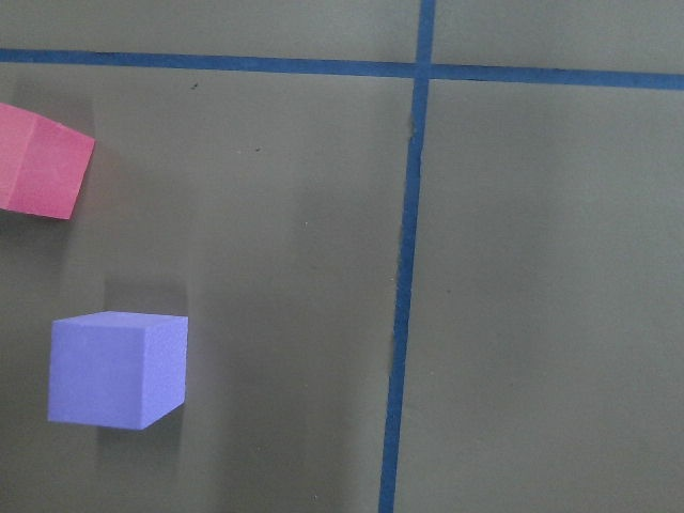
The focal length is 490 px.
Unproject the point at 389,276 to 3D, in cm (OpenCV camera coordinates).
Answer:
(3.2, 1.5, 33.7)

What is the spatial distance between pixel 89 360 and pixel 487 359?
0.823 ft

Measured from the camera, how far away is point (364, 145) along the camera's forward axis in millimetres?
339

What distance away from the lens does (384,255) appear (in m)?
0.337

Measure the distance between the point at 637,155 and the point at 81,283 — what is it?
1.293 feet

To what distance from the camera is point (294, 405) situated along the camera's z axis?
342 millimetres

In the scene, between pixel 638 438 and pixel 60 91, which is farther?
pixel 60 91

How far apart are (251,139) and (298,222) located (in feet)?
0.223

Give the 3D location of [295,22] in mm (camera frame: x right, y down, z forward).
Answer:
(-33, -163, 345)

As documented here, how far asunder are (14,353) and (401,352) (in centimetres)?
28.5

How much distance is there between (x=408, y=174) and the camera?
1.102ft

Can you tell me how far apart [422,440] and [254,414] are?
117 mm

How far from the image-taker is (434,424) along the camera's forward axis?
0.332 meters

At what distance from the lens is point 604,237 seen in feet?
1.057

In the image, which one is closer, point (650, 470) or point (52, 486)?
point (650, 470)

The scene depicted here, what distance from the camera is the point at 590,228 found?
32.3cm

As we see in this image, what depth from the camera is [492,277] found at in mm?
330

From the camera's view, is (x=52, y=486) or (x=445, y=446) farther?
(x=52, y=486)

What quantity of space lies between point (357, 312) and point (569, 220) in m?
0.153

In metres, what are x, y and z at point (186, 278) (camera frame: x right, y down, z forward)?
(-0.111, 0.017, 0.351)

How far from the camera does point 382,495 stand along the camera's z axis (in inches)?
13.20
